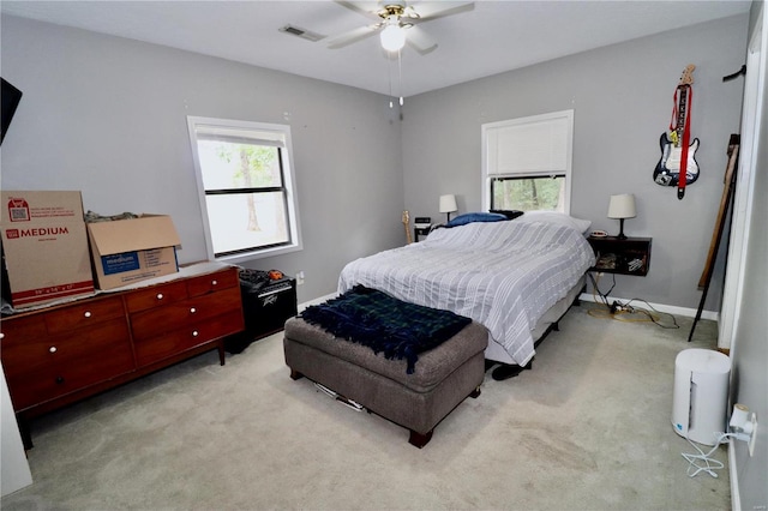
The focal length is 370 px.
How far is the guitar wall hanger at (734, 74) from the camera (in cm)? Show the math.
Edge pixels: (722, 81), (746, 66)
Physical size ≈ 22.3 cm
Apparent size = √((746 - 722)² + (81 - 66)²) = 28 px
Depth = focal length × physical size / apparent size = 370 × 22.3 / 28 = 294.7 cm
